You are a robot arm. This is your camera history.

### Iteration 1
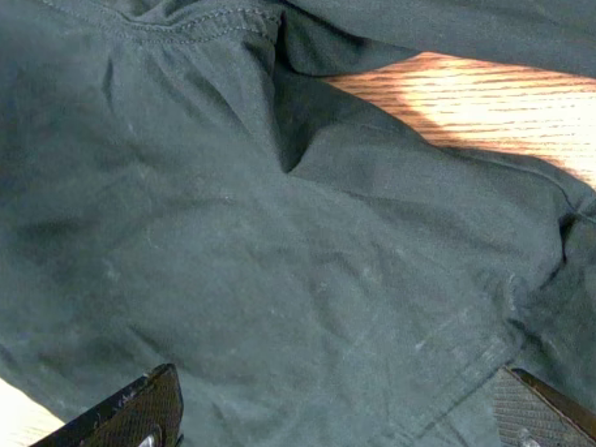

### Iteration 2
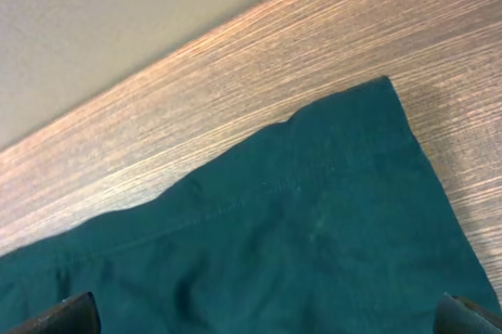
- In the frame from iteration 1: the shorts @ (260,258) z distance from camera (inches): 8.5
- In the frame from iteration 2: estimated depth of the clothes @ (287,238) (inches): 9.4
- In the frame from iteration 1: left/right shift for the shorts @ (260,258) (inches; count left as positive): 1.8
